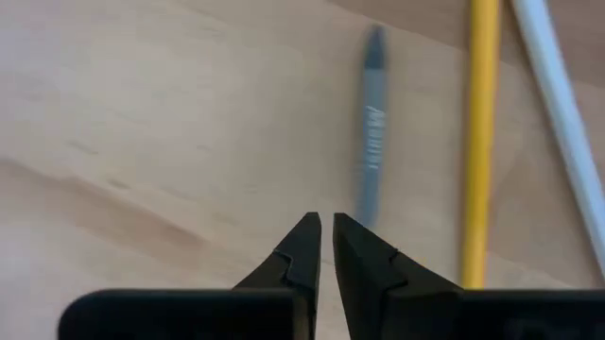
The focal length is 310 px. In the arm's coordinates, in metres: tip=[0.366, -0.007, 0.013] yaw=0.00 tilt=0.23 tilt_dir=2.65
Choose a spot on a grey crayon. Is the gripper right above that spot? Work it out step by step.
Grey crayon: at (371, 150)
Where the gripper would land: (335, 204)
Gap right in the picture ≈ 0.014 m
Gap up in the picture ≈ 0.023 m
Picture right, in the arm's axes = (cos(yaw), sin(yaw)) = (cos(0.00), sin(0.00)) = (1.000, 0.000)
Picture up, in the arm's axes = (-sin(yaw), cos(yaw)) = (0.000, 1.000)
Move = gap right × picture right + gap up × picture up = 0.014 × (1.000, 0.000) + 0.023 × (0.000, 1.000) = (0.014, 0.023) m
New position = tip + move = (0.366, -0.007) + (0.014, 0.023) = (0.380, 0.016) m
Length of the move = √(0.014² + 0.023²) = 0.027 m
Lined up (within 0.02 m)? 0.027 ≥ 0.02, so no
